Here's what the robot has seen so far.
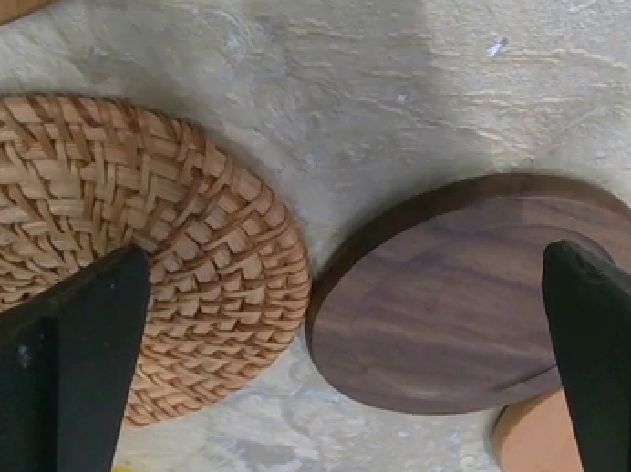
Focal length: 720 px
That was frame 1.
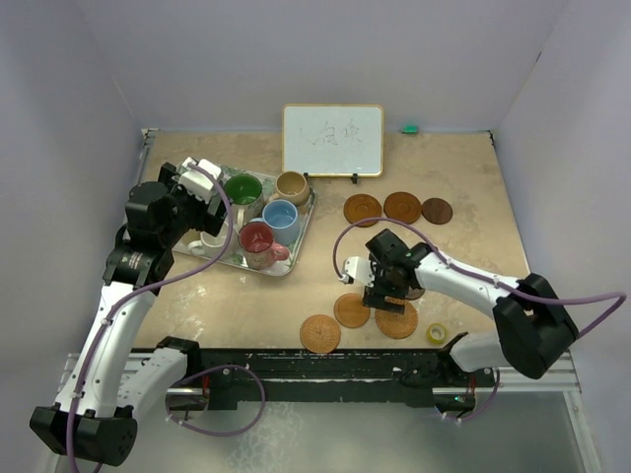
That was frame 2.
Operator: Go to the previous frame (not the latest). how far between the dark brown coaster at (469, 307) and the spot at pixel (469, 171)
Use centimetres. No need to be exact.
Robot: Around 4 centimetres, point to point.
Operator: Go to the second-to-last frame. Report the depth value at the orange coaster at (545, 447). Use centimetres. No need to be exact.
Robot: The orange coaster at (545, 447) sits about 24 centimetres away.
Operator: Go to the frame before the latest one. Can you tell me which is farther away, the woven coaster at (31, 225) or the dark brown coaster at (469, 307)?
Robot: the dark brown coaster
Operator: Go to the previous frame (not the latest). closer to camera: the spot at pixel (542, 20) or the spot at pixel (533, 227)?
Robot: The spot at pixel (542, 20).
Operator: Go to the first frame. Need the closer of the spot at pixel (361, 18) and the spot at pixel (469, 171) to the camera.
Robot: That's the spot at pixel (361, 18).
